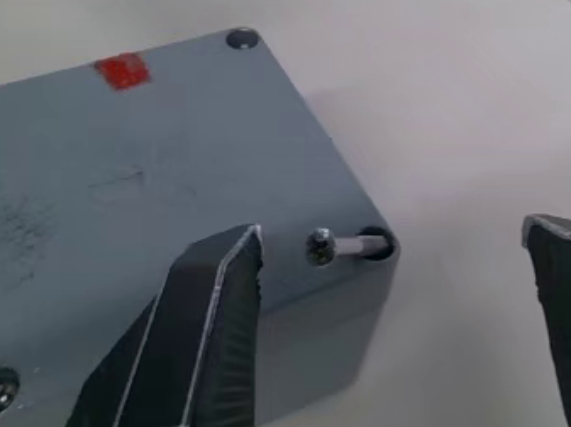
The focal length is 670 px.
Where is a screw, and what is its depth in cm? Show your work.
Pixel: (371, 244)
Edge pixels: (305, 249), (390, 239)
Size in pixels = √((390 - 305)² + (249 - 239)²) = 86 px
Physical size ≈ 1.5 cm
Depth = focal length × physical size / size in pixels = 670 × 1.5 / 86 = 11.7 cm
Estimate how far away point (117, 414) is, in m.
0.063
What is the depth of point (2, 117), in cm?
13.0
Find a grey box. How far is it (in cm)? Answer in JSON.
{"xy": [66, 183], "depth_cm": 12.3}
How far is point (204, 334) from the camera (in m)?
0.071
